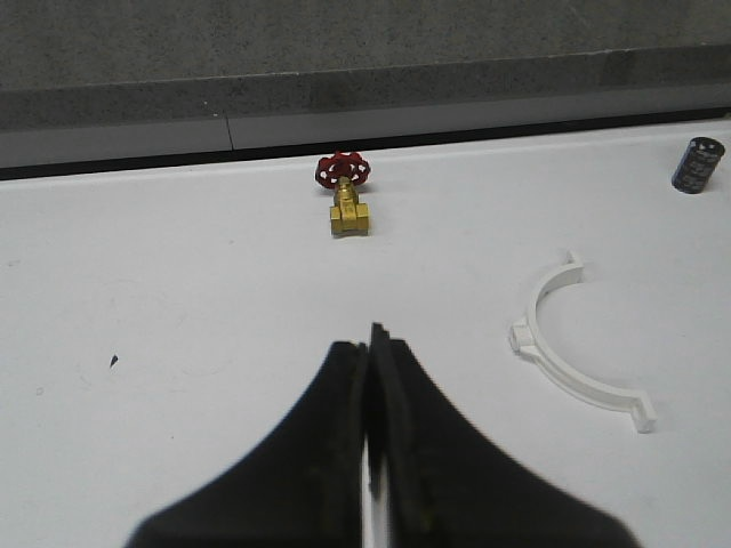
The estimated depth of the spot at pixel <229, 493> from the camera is 6 cm.
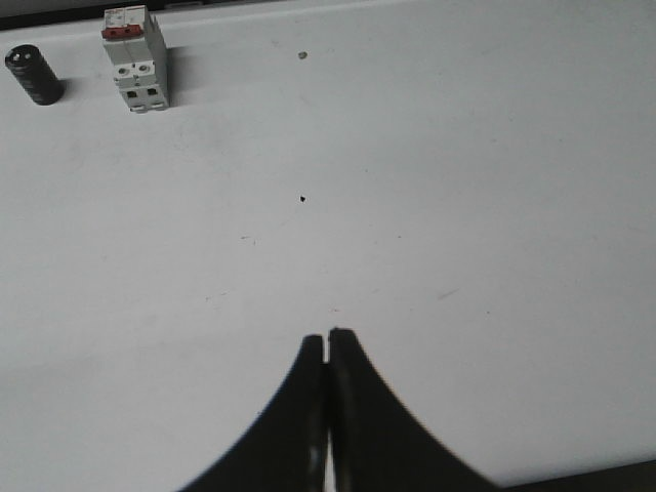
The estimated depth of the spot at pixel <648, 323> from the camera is 36 cm.
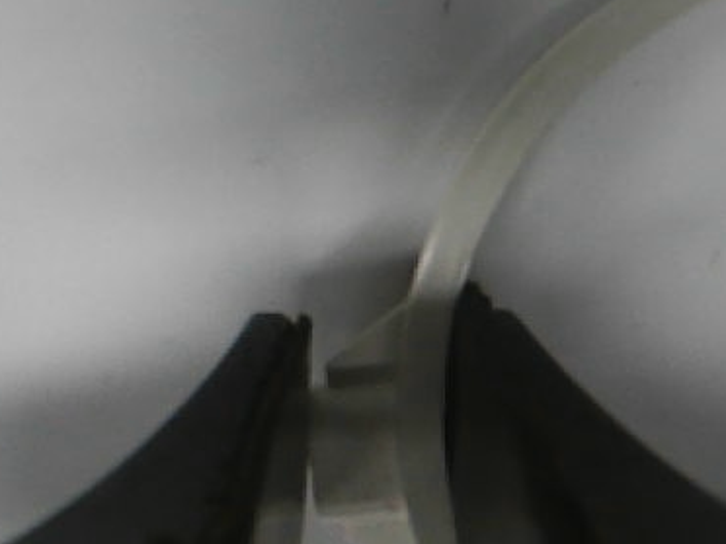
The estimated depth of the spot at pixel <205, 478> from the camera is 8 cm.
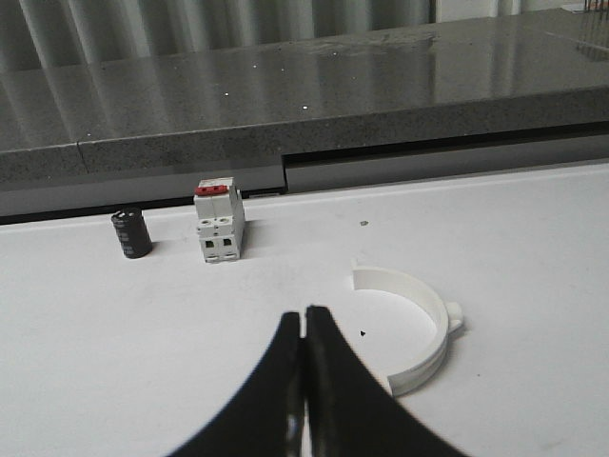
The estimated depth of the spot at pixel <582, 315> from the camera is 35 cm.
